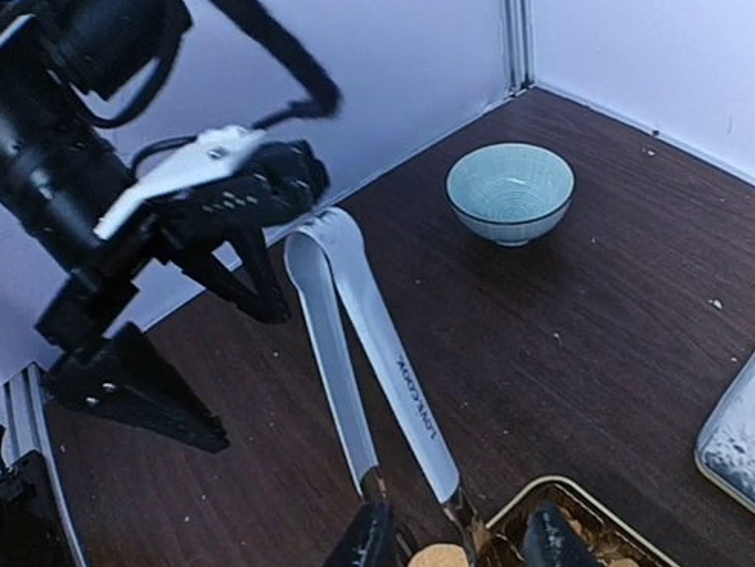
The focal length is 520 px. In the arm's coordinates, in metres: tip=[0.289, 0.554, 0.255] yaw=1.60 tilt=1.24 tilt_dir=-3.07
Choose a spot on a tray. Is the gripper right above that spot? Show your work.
Tray: pixel (611, 540)
Spot straight below the gripper: below the picture
Gap right in the picture ≈ 0.063 m
Gap up in the picture ≈ 0.040 m
Picture right, in the arm's axes = (cos(yaw), sin(yaw)) = (cos(1.60), sin(1.60)) = (-0.029, 1.000)
Picture up, in the arm's axes = (-sin(yaw), cos(yaw)) = (-1.000, -0.029)
Move = gap right × picture right + gap up × picture up = 0.063 × (-0.029, 1.000) + 0.040 × (-1.000, -0.029) = (-0.042, 0.062) m
New position = tip + move = (0.289, 0.554) + (-0.042, 0.062) = (0.247, 0.616) m
Distance to move = √((-0.042)² + 0.062²) = 0.075 m
Lined up (within 0.02 m)? 0.075 ≥ 0.02, so no
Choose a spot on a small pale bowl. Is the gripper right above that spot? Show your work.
Small pale bowl: pixel (509, 189)
Spot straight below the gripper: below the picture
Gap right in the picture ≈ 0.031 m
Gap up in the picture ≈ 0.366 m
Picture right, in the arm's axes = (cos(yaw), sin(yaw)) = (cos(1.60), sin(1.60)) = (-0.029, 1.000)
Picture up, in the arm's axes = (-sin(yaw), cos(yaw)) = (-1.000, -0.029)
Move = gap right × picture right + gap up × picture up = 0.031 × (-0.029, 1.000) + 0.366 × (-1.000, -0.029) = (-0.367, 0.020) m
New position = tip + move = (0.289, 0.554) + (-0.367, 0.020) = (-0.078, 0.574) m
Distance to move = √((-0.367)² + 0.020²) = 0.368 m
Lined up (within 0.02 m)? 0.368 ≥ 0.02, so no
